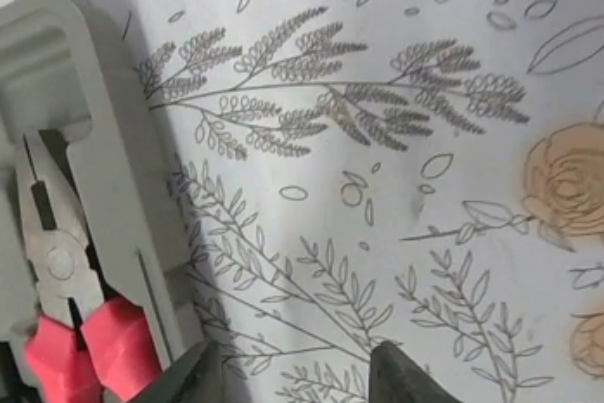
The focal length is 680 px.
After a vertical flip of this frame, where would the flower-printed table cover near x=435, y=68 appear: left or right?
right
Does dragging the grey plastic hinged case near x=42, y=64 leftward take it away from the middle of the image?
yes
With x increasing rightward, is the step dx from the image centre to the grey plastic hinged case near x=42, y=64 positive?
no
